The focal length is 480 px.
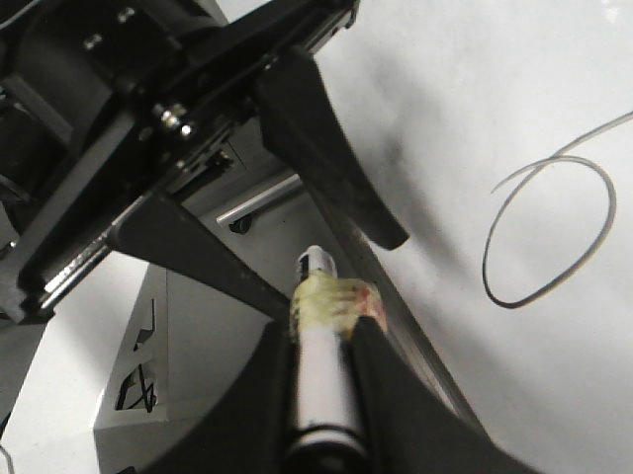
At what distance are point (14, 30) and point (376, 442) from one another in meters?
0.170

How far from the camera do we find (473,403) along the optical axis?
24.5 centimetres

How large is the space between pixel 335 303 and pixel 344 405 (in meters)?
0.033

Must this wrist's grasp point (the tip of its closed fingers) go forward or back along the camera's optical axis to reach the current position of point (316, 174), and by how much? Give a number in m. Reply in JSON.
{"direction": "forward", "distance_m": 0.038}

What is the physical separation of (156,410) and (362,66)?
19.16 inches

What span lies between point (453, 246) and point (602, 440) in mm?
104

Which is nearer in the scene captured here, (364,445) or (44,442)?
(364,445)

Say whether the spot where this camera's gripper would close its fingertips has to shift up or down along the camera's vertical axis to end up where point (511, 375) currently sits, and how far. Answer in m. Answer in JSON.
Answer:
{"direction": "down", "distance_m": 0.037}

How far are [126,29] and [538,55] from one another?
165 millimetres

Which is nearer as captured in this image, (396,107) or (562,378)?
(562,378)

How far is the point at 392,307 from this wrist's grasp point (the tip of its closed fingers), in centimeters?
17.8

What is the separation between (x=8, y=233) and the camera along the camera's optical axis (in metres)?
0.193

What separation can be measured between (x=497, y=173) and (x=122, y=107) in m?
0.165

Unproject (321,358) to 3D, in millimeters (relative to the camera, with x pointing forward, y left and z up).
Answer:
(96, 0, -26)

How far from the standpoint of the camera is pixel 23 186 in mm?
192

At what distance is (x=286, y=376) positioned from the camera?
0.089m

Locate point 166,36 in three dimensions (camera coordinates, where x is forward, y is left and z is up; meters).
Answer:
(0.137, 0.043, 0.054)

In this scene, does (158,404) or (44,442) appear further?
(158,404)

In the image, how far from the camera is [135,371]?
1.800 ft

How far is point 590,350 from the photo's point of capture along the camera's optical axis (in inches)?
7.64

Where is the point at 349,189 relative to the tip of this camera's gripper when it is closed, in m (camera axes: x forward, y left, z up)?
(0.032, -0.008, 0.043)

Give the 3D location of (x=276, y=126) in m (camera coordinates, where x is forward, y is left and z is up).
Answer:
(0.157, 0.014, 0.032)

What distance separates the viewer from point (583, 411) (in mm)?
198

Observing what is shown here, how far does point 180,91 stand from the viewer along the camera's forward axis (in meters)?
0.141

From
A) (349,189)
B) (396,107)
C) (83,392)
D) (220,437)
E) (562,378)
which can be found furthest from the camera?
(83,392)

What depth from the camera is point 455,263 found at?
251 millimetres

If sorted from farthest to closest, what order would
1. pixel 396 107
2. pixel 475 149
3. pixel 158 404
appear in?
pixel 158 404 → pixel 396 107 → pixel 475 149
